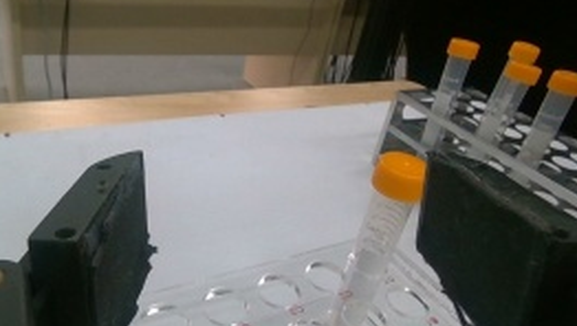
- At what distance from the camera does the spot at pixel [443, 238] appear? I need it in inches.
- I'd say 4.0 inches.
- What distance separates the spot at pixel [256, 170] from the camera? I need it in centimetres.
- It's about 40.2 centimetres away.
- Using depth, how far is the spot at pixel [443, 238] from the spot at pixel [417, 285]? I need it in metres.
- 0.114 metres
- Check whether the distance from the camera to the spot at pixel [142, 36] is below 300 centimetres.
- Yes
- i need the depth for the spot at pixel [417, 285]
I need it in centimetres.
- That's 20.8 centimetres.
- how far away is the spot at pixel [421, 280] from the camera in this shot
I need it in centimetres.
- Estimated at 21.1 centimetres.
